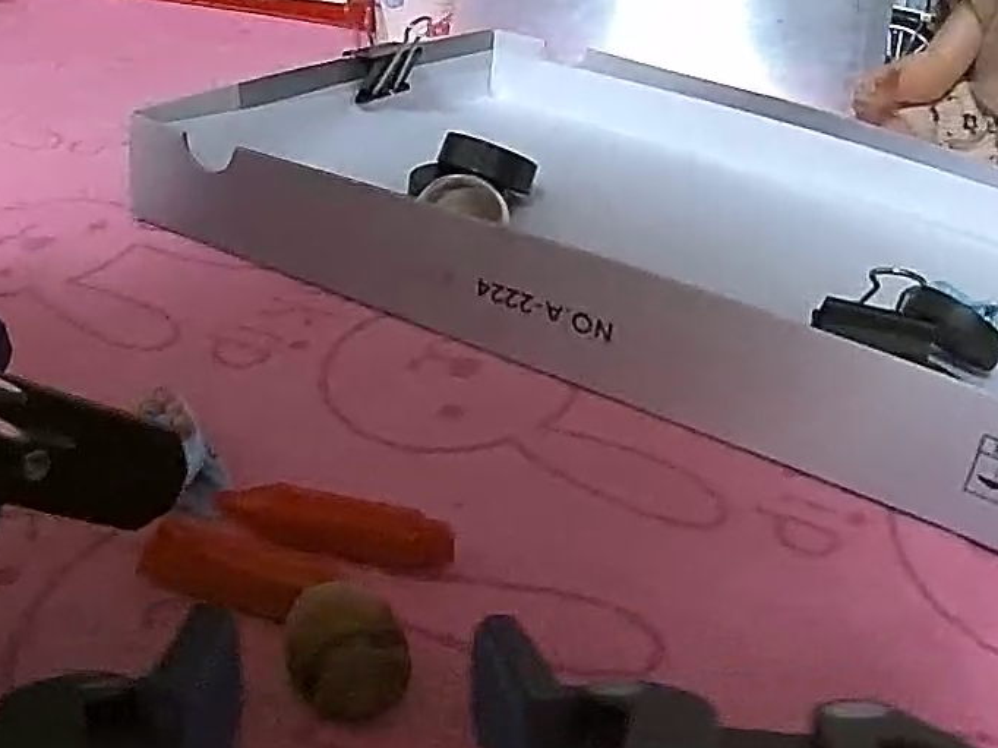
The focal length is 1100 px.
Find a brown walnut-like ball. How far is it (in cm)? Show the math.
Position in the image: (347, 650)
Opposite edges: (323, 584), (368, 719)
Span in the image = √((368 - 323)² + (719 - 584)²) = 142 px
Real span ≈ 2.3 cm
Distance = focal length × real span / span in the image = 1100 × 2.3 / 142 = 17.8 cm
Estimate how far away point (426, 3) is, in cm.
57.3
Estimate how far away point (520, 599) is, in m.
0.20
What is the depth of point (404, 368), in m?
0.27
